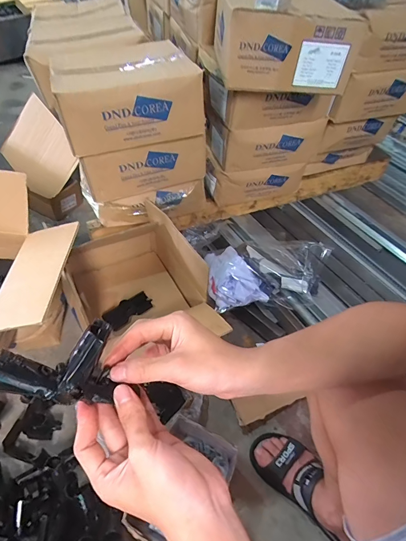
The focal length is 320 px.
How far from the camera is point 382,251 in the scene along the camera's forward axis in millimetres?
1103

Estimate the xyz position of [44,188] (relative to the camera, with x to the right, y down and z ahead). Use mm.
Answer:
(-568, -293, 1147)

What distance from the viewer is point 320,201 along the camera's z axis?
126.1cm

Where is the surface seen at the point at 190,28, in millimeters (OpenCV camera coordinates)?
(-35, -685, 905)

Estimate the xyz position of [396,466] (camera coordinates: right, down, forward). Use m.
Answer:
(0.244, 0.248, 0.406)

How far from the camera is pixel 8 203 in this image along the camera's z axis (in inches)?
27.98

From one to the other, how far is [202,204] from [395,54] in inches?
26.30

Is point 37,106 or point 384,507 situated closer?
point 384,507

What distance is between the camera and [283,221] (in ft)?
3.831

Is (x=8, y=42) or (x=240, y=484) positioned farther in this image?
(x=8, y=42)

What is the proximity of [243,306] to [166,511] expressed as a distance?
68.1 cm

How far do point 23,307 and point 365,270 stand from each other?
0.983 meters

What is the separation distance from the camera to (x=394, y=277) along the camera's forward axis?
3.425 ft

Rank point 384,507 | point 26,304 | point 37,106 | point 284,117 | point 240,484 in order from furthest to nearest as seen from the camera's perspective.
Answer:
1. point 37,106
2. point 284,117
3. point 240,484
4. point 26,304
5. point 384,507

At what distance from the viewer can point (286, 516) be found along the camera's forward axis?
2.144ft

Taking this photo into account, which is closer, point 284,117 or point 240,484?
point 240,484

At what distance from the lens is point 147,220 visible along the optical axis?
919 mm

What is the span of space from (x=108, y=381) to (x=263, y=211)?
993 millimetres

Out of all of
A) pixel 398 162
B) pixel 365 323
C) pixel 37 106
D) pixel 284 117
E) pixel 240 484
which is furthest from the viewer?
pixel 398 162

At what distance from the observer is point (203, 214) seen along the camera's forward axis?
1.062 m

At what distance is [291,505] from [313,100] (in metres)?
0.929

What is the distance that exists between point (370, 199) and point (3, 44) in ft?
6.965

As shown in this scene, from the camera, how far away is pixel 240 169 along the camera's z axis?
0.940m
